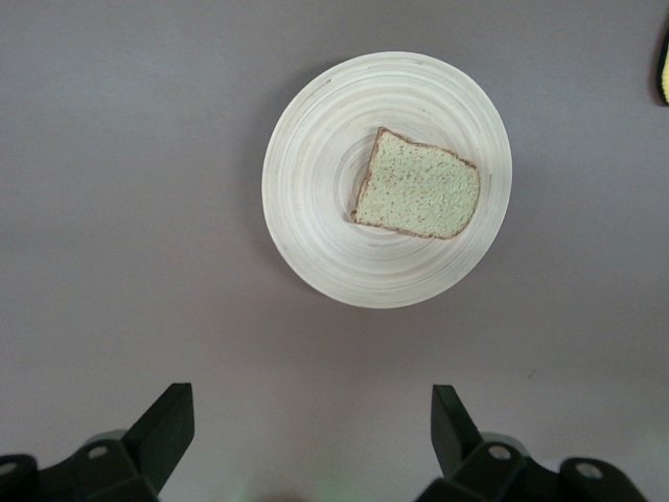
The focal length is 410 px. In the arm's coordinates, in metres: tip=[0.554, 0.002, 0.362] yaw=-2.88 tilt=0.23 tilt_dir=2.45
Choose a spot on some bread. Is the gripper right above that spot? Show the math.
Bread: pixel (419, 190)
Where the gripper would land: (290, 232)
Offset right in the picture: about 0.157 m
Offset up in the picture: about 0.045 m
Picture right, in the arm's axes = (cos(yaw), sin(yaw)) = (cos(-2.88), sin(-2.88)) = (-0.966, -0.259)
Picture up, in the arm's axes = (-sin(yaw), cos(yaw)) = (0.259, -0.966)
Move = offset right * picture right + offset up * picture up = 0.157 * (-0.966, -0.259) + 0.045 * (0.259, -0.966) = (-0.140, -0.084) m
Target = tip + move = (0.554, 0.002) + (-0.140, -0.084) = (0.414, -0.082) m
Distance to move = sqrt((-0.140)^2 + (-0.084)^2) = 0.163 m
Lined up (within 0.02 m)? 0.163 >= 0.02, so no
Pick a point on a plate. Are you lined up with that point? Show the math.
Plate: pixel (410, 93)
Where the gripper would land: (290, 232)
Offset right in the picture: about 0.142 m
Offset up in the picture: about 0.156 m
Picture right, in the arm's axes = (cos(yaw), sin(yaw)) = (cos(-2.88), sin(-2.88)) = (-0.966, -0.259)
Picture up, in the arm's axes = (-sin(yaw), cos(yaw)) = (0.259, -0.966)
Move = offset right * picture right + offset up * picture up = 0.142 * (-0.966, -0.259) + 0.156 * (0.259, -0.966) = (-0.097, -0.187) m
Target = tip + move = (0.554, 0.002) + (-0.097, -0.187) = (0.457, -0.185) m
Distance to move = sqrt((-0.097)^2 + (-0.187)^2) = 0.211 m
Lined up (within 0.02 m)? 0.211 >= 0.02, so no
